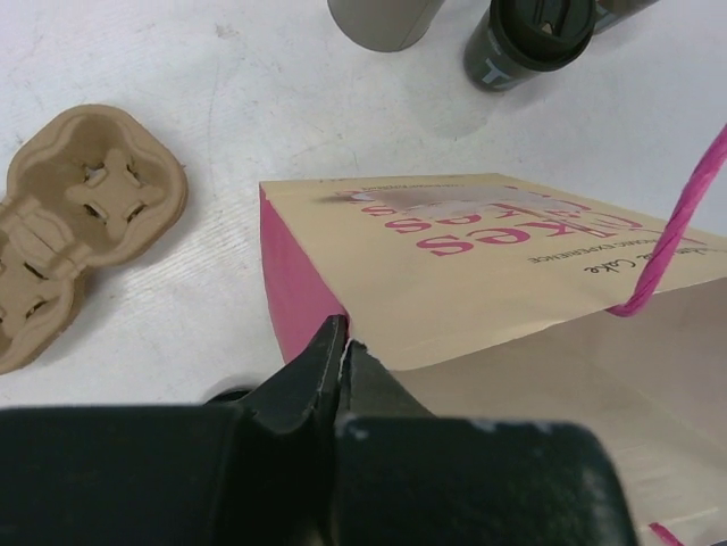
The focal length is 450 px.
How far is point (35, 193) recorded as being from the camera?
324 mm

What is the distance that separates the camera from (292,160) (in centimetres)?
40.9

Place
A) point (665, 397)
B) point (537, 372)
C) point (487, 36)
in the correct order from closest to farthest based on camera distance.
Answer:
point (665, 397) < point (537, 372) < point (487, 36)

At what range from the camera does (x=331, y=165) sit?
0.42 metres

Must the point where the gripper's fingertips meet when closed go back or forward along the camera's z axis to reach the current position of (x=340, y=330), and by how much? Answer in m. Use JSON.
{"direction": "back", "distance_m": 0.019}

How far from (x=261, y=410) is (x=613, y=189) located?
0.51 meters

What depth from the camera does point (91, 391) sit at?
1.231 feet

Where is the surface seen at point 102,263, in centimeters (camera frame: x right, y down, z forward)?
(-18.8, -1.1, 32.3)

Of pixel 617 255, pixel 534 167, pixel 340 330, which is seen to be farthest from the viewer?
pixel 534 167

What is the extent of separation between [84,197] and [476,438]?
40.6 cm

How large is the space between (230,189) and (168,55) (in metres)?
0.13

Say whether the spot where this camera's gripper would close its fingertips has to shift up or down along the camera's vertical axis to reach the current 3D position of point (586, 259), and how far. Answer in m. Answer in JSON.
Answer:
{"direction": "up", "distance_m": 0.024}

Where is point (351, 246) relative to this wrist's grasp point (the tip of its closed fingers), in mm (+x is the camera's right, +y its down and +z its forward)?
(1, -30, 39)

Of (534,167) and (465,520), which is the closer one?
(465,520)

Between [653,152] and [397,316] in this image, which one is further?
[653,152]

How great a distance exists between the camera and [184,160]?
1.279 ft

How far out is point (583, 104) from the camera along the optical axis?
46.9cm

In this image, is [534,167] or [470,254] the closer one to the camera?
[470,254]

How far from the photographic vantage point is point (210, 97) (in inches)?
15.52

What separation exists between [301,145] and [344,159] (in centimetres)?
4.2

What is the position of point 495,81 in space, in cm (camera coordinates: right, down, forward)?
(12.5, -18.2, 41.2)

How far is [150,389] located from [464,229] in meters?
0.32

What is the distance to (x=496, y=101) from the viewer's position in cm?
44.9

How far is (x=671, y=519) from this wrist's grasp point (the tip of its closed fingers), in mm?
185

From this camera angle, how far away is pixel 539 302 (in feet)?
0.45

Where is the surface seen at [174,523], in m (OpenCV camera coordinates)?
(-0.012, 0.016, 0.028)

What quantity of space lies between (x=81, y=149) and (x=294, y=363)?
325 millimetres
